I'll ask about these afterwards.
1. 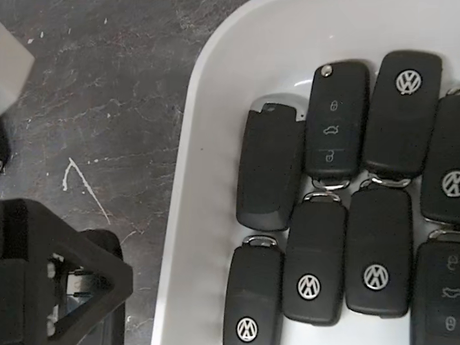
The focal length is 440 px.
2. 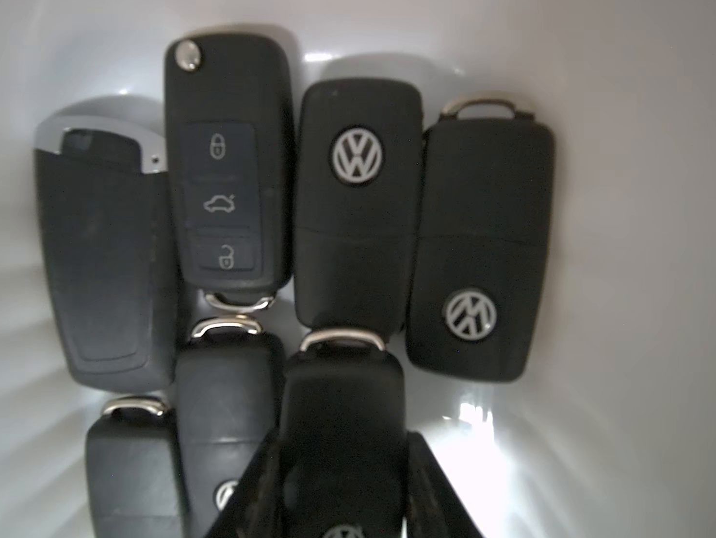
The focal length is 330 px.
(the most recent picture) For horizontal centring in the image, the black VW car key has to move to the right.
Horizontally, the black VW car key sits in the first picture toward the right.
